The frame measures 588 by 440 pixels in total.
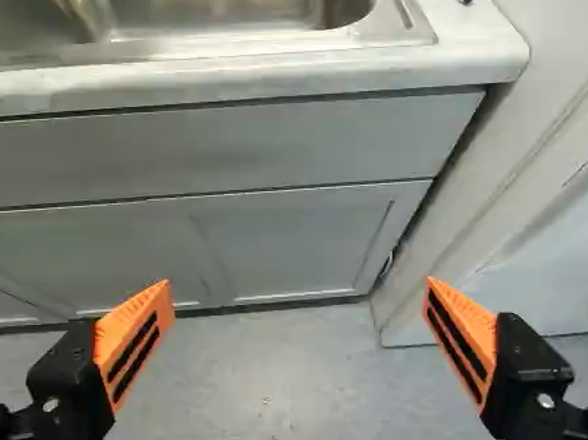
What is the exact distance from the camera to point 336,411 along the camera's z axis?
0.92 m

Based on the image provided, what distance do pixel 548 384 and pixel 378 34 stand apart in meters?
0.35

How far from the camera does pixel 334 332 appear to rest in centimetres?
103.7

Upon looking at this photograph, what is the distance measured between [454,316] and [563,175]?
0.27m

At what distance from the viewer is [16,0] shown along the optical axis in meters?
0.46

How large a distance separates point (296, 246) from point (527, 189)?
0.42 m

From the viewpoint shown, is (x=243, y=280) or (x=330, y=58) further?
(x=243, y=280)

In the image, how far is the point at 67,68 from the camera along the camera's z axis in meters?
0.33

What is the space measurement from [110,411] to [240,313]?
0.98 meters

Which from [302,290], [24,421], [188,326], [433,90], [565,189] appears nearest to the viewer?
[24,421]

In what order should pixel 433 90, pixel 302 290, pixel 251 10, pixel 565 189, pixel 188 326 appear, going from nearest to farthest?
pixel 565 189 < pixel 433 90 < pixel 251 10 < pixel 302 290 < pixel 188 326

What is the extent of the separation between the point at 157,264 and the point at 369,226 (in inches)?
17.94

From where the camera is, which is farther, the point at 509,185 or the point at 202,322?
the point at 202,322

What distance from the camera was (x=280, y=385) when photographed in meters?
0.96

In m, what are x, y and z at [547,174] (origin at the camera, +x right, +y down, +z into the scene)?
(0.264, -0.047, 0.328)

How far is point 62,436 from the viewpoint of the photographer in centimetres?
9.5

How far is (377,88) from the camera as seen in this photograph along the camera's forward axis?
0.35 m

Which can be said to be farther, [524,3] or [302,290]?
[302,290]

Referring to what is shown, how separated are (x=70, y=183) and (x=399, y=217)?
1.780 feet

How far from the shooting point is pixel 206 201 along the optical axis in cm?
50.7

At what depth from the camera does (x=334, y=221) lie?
0.60 m

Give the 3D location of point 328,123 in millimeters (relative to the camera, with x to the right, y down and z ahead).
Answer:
(43, -118, 389)

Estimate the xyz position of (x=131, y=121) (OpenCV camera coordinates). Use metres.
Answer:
(-0.184, -0.112, 0.361)
